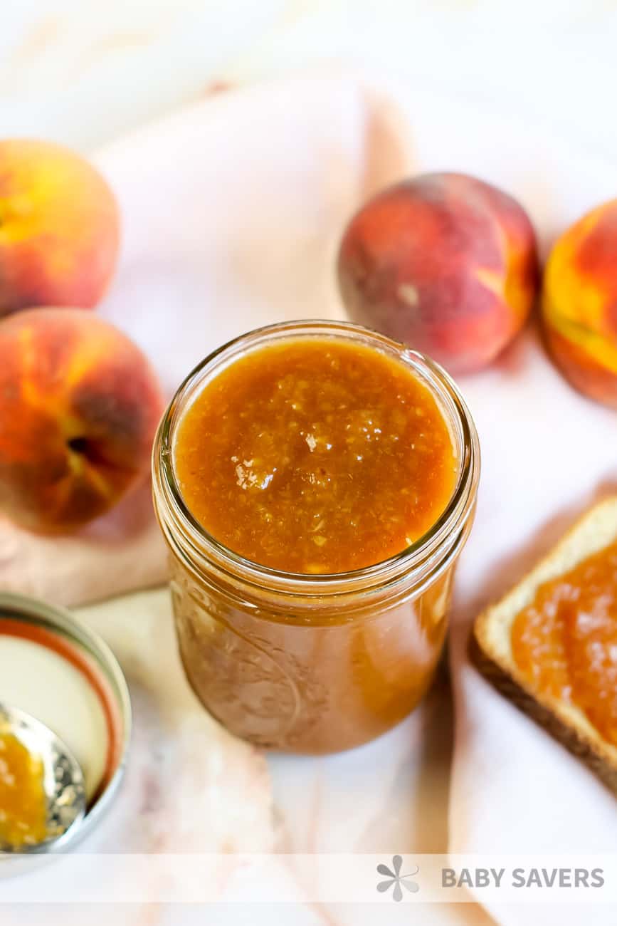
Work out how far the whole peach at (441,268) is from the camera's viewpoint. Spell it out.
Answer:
Nineteen inches.
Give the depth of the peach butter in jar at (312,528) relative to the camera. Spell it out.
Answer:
Fifteen inches.
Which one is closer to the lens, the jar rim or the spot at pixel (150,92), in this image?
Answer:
The jar rim.
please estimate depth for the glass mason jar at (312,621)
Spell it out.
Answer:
Fifteen inches.
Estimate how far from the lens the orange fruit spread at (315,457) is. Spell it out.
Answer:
Fifteen inches.
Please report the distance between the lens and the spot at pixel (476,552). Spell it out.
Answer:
Nineteen inches.
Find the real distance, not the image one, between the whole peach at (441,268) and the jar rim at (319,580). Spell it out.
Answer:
Six inches.
